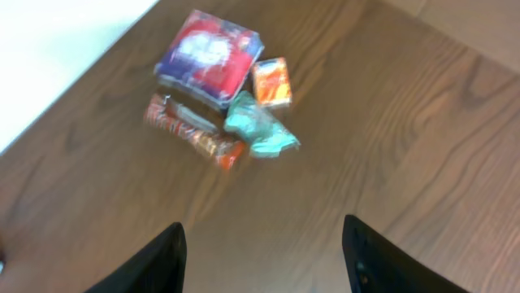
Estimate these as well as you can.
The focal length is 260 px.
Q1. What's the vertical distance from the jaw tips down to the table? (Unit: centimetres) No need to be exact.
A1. ~30 cm.

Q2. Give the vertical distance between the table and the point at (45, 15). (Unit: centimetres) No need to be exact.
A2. ~13 cm.

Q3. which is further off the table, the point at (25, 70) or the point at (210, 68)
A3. The point at (25, 70).

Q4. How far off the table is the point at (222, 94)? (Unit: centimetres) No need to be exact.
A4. ~5 cm.

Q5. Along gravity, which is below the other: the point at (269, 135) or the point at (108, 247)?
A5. The point at (108, 247).

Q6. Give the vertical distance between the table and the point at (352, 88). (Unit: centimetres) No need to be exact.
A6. ~0 cm.

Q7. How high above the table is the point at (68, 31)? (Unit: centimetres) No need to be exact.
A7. ~9 cm.

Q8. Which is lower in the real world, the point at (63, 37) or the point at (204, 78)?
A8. The point at (204, 78).

